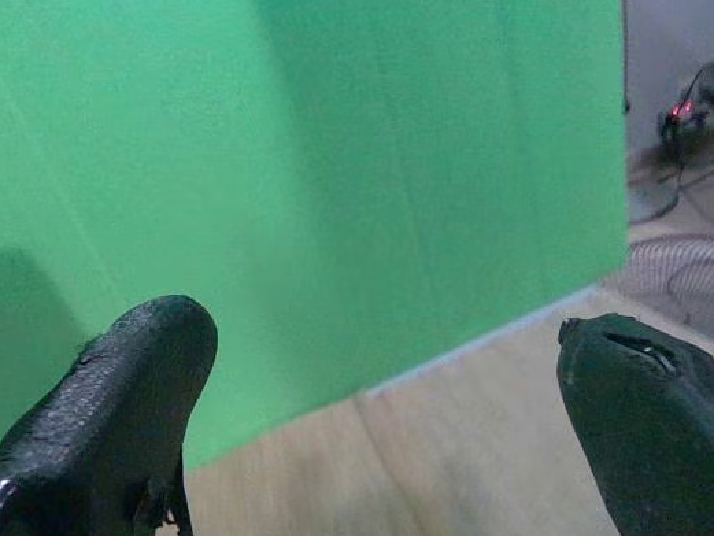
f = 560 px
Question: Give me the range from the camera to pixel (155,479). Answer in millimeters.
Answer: 74 millimeters.

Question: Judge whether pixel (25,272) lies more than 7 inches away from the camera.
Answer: Yes.

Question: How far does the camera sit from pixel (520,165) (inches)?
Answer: 15.3 inches.

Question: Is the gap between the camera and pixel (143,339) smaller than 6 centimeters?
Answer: No.

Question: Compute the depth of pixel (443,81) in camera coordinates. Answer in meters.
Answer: 0.349 meters.

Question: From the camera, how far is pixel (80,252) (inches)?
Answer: 12.2 inches.

